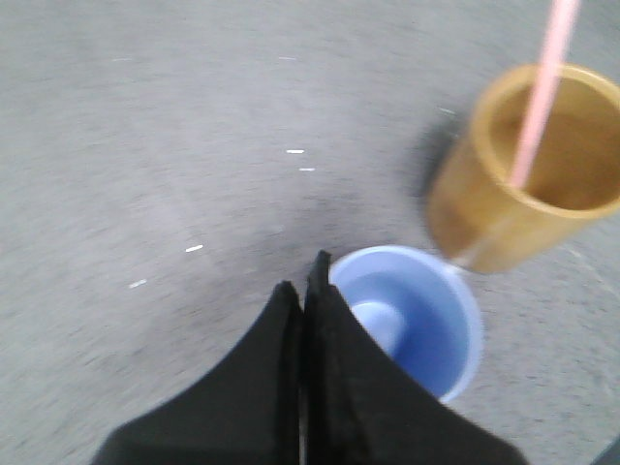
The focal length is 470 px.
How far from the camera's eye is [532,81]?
232 mm

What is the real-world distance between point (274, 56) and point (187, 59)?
0.233ft

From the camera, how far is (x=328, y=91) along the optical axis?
37.7 cm

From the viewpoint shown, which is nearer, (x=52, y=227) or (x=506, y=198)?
(x=506, y=198)

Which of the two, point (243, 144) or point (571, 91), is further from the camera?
point (243, 144)

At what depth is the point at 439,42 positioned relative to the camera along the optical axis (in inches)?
15.30

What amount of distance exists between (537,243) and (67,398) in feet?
0.99

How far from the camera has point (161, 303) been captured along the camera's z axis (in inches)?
12.96

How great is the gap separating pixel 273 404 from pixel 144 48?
15.24 inches

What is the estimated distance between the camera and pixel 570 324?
32.1 centimetres

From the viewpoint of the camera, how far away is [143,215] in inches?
13.73

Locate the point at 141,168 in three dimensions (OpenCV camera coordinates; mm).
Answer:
(-128, -32, 360)

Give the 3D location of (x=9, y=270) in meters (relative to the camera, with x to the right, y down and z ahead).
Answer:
(-0.213, 0.042, 0.339)

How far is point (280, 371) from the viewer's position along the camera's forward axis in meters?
0.08

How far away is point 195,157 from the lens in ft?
1.19

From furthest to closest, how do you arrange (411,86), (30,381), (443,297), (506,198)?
(411,86), (30,381), (443,297), (506,198)

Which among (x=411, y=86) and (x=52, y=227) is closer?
(x=52, y=227)

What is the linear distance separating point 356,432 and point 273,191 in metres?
0.30

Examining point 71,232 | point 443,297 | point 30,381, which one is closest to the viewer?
point 443,297

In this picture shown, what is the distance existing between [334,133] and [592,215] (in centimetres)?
20.0

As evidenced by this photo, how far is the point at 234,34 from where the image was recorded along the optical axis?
39.4 centimetres

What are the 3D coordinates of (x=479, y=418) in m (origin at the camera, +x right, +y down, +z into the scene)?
(0.107, 0.133, 0.306)
